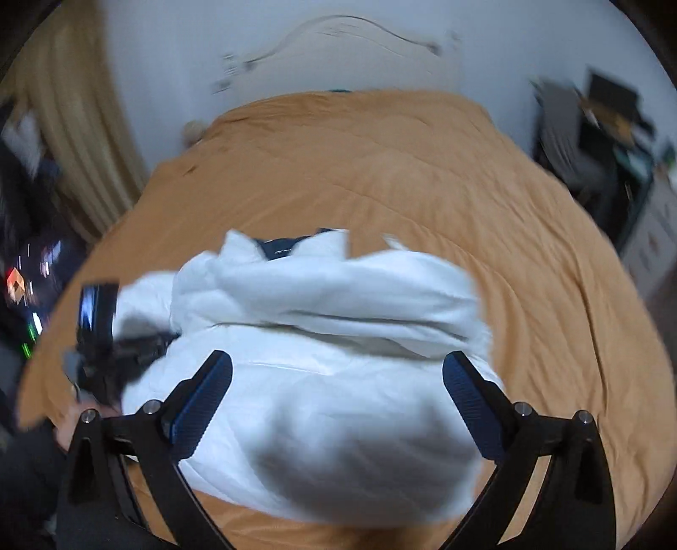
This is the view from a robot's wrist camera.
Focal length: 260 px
depth to the point at (290, 97):
1.143 metres
estimated depth of the point at (322, 213):
0.499 metres
the point at (409, 236) vs the point at (184, 84) nearer:
the point at (409, 236)
the point at (480, 143) depth (from camera):
0.713 metres
viewer distance to the point at (274, 150):
0.792 metres
the point at (432, 158) camera distance:
0.652 metres
the point at (184, 84)–the point at (322, 213) distance:
1.790 metres
